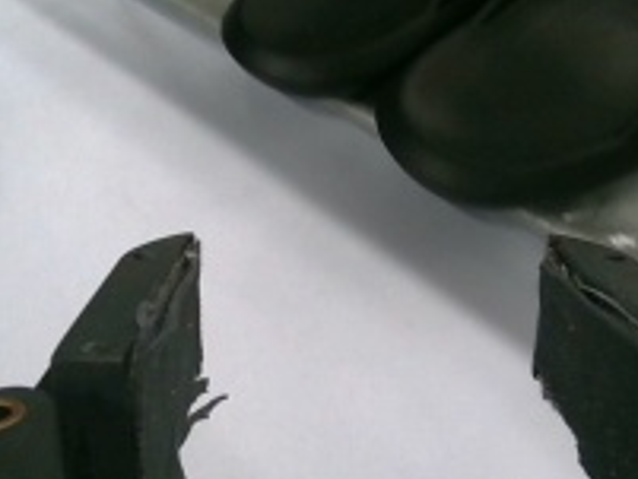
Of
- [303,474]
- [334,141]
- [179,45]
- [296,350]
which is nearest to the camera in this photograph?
[303,474]

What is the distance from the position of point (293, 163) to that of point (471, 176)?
0.080 metres

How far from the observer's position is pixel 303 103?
31.0 centimetres

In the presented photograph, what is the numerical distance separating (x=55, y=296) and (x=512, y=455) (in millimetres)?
175

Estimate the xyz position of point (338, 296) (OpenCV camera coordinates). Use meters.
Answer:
(0.007, 0.021, 0.256)

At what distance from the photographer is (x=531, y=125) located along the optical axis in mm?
251

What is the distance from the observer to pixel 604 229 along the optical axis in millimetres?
259

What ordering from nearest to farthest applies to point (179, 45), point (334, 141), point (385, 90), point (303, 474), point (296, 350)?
point (303, 474) < point (296, 350) < point (385, 90) < point (334, 141) < point (179, 45)

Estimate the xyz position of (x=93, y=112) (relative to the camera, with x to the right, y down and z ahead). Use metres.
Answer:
(-0.103, -0.058, 0.315)

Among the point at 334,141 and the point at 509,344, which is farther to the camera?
the point at 334,141

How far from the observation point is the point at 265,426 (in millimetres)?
231

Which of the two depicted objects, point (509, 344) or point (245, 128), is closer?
point (509, 344)

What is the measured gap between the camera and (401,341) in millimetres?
244

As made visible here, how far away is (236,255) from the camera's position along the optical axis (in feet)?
0.881

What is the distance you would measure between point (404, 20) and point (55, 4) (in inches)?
7.55

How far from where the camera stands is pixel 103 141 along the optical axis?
1.001ft

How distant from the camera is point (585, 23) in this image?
0.280 m

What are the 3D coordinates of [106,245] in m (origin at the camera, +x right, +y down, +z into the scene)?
(-0.085, 0.003, 0.275)

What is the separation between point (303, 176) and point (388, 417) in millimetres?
107

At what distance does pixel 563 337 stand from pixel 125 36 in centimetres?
30.3

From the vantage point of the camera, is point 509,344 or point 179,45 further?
point 179,45

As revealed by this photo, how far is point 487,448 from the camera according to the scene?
222mm

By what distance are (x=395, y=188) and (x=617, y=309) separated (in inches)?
7.85
